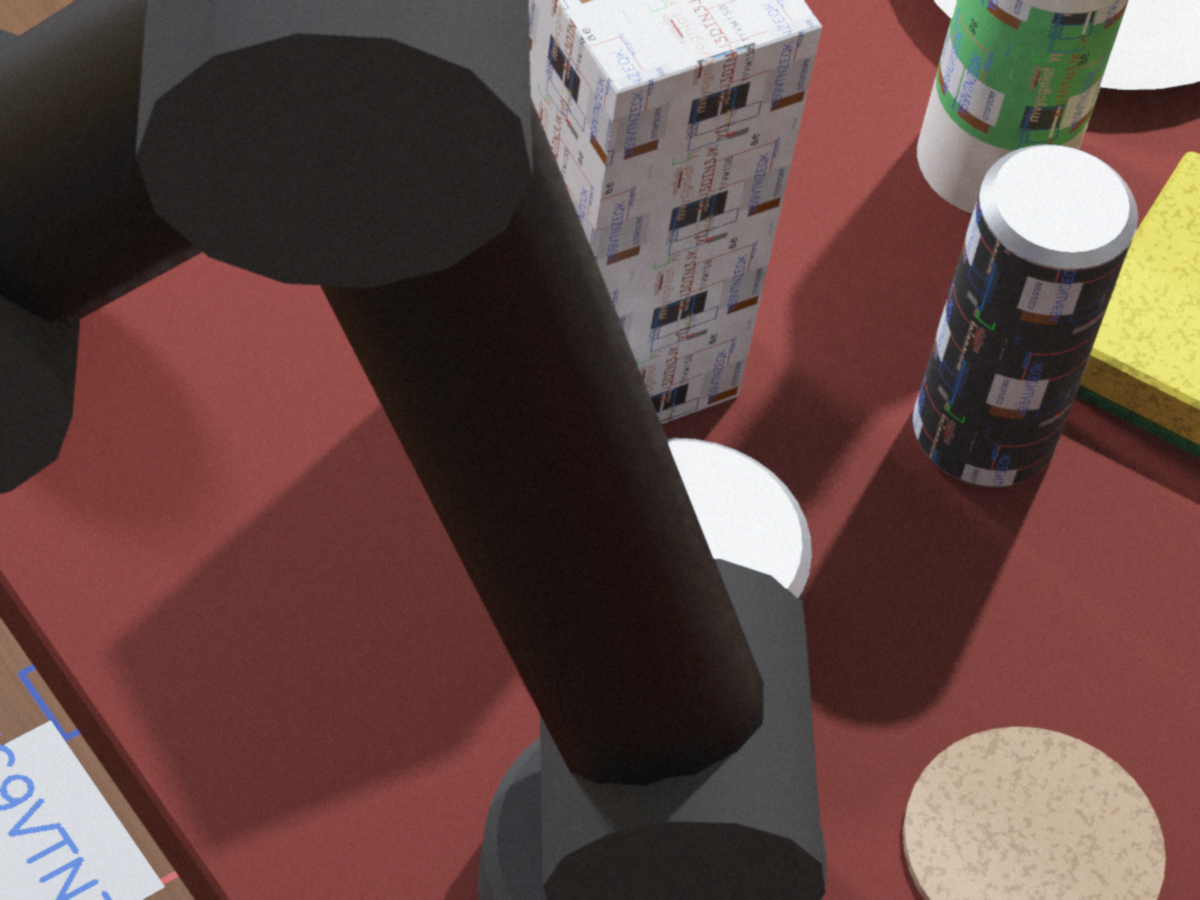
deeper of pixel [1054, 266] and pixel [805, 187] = pixel [805, 187]
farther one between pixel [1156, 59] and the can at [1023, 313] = pixel [1156, 59]
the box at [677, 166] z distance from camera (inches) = 41.6
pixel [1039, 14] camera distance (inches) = 45.9
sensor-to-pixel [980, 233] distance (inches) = 42.9
